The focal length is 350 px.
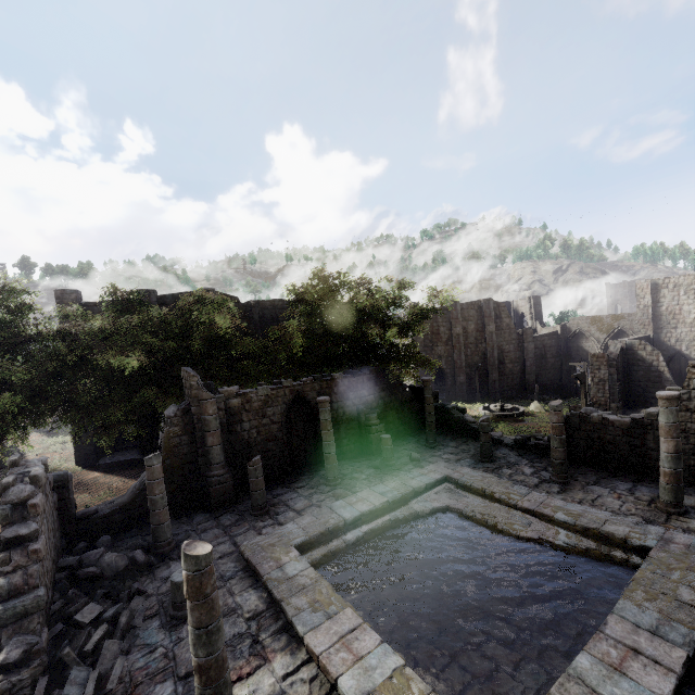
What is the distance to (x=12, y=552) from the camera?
7637 millimetres

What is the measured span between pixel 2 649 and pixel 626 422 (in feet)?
65.9

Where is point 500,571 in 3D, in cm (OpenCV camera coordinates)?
(435, 639, 990)

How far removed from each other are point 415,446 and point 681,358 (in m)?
35.5

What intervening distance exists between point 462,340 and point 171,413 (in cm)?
3518

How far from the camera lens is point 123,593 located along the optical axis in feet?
30.8

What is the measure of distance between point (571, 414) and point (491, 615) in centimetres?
1077

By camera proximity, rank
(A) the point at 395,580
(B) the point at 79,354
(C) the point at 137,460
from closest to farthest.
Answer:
1. (A) the point at 395,580
2. (B) the point at 79,354
3. (C) the point at 137,460

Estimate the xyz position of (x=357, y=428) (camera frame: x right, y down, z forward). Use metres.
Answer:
(0.59, 4.64, 19.92)

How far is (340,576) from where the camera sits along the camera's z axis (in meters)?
10.3

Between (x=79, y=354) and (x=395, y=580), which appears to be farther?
(x=79, y=354)

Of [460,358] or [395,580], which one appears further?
[460,358]

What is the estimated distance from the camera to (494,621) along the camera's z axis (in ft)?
27.1

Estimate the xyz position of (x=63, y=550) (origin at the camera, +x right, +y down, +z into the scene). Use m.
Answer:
(-9.36, 6.68, 11.45)

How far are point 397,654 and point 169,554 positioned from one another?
8443mm

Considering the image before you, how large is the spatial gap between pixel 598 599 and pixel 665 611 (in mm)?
1461

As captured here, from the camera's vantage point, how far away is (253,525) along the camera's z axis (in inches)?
513

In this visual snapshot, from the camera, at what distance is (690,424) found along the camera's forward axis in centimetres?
1297

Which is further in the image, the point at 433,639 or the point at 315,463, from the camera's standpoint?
the point at 315,463

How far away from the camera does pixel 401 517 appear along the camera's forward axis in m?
13.1

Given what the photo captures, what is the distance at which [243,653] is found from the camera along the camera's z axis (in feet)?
25.2

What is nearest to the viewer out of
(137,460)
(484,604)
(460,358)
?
(484,604)

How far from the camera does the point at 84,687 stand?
705 cm
